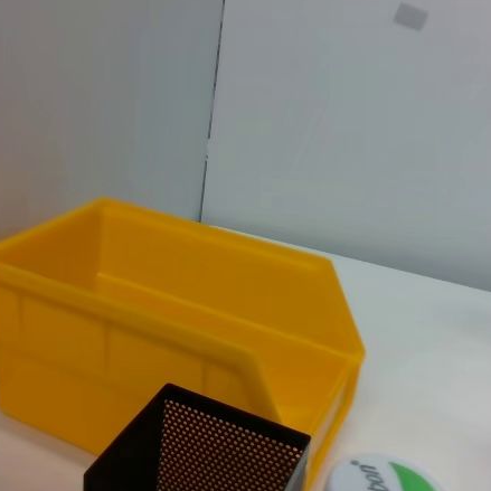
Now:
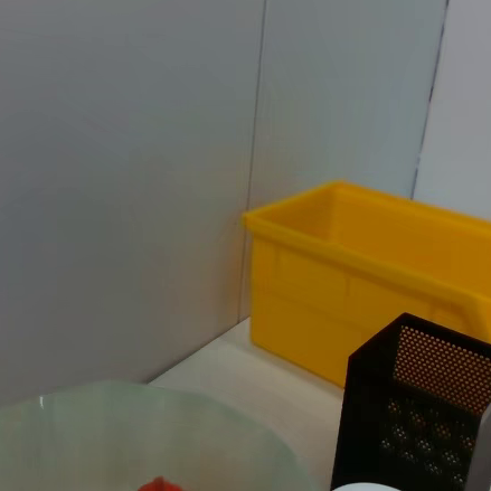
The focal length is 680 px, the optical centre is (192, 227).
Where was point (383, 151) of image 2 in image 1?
[165, 156]
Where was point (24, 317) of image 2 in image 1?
out of view
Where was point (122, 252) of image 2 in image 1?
out of view
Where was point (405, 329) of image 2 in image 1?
[170, 404]
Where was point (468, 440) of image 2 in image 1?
out of view
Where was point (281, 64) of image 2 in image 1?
[15, 56]
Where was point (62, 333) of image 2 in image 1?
out of view
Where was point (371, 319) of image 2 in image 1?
[138, 381]
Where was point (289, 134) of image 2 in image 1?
[37, 144]
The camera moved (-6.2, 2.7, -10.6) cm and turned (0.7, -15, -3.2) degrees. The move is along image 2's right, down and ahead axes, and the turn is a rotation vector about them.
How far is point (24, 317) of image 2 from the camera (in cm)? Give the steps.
Same point in image 1: out of view, so can't triangulate
Depth ≈ 40.2 cm
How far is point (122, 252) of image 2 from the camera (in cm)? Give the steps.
Same point in image 1: out of view, so can't triangulate
Depth ≈ 45.8 cm
